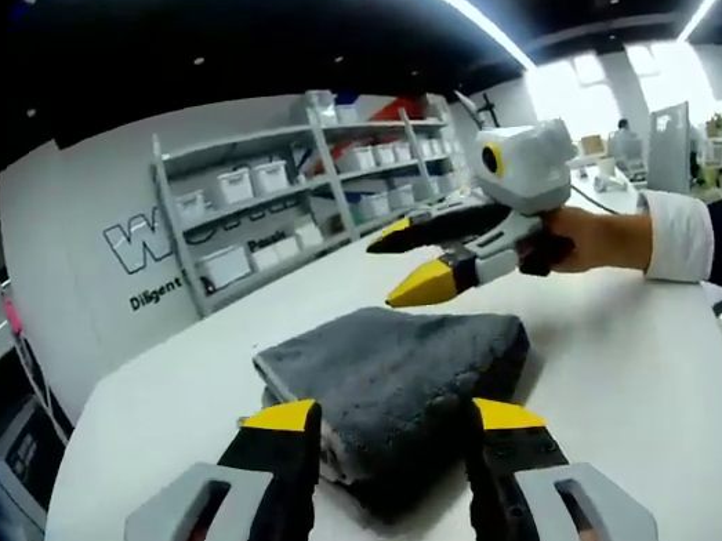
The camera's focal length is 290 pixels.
1. Note to self: check how much farther the surface at (x=519, y=315) is from the camera than the surface at (x=522, y=180). In centimetres, please.
~8.8 cm
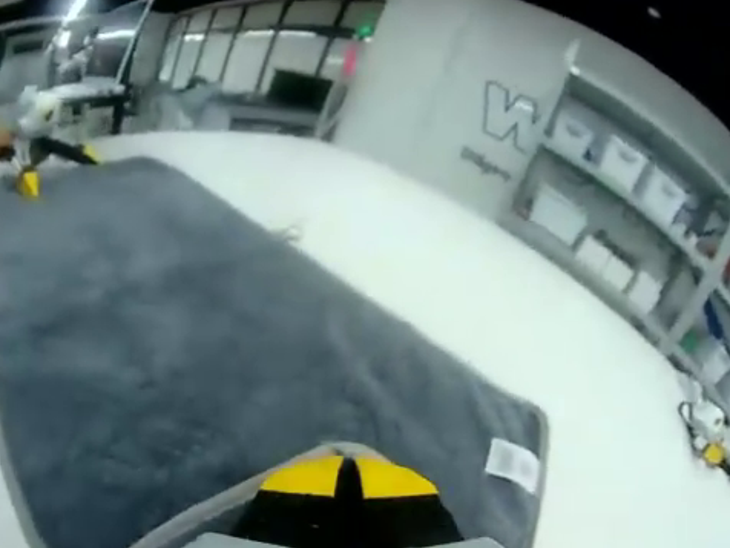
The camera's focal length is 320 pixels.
2. Note to self: check how much farther the surface at (x=580, y=188) is from the camera than the white label seen at (x=511, y=462). In centimetres, please.
~190.6 cm
